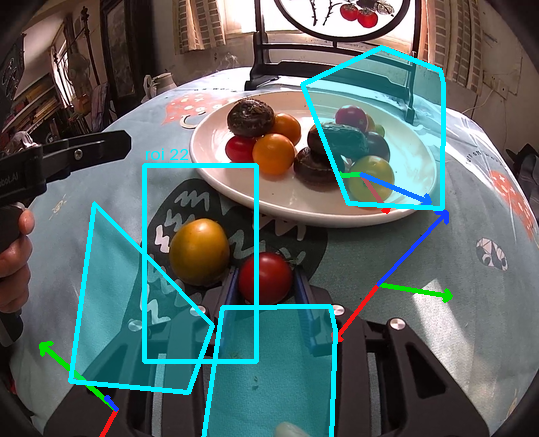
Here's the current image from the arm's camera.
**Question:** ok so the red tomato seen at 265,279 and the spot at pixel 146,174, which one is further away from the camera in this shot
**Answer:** The spot at pixel 146,174.

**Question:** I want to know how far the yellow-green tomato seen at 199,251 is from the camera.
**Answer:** 110 mm.

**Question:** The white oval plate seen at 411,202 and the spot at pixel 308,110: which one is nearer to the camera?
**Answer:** The white oval plate seen at 411,202.

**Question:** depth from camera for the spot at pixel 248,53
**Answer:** 870 mm.

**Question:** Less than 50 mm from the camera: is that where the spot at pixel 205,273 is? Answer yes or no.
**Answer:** No.

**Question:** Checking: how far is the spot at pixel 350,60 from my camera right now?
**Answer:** 712 mm.

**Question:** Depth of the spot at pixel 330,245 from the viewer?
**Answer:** 131 mm.

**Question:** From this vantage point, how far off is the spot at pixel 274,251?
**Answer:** 135 mm.

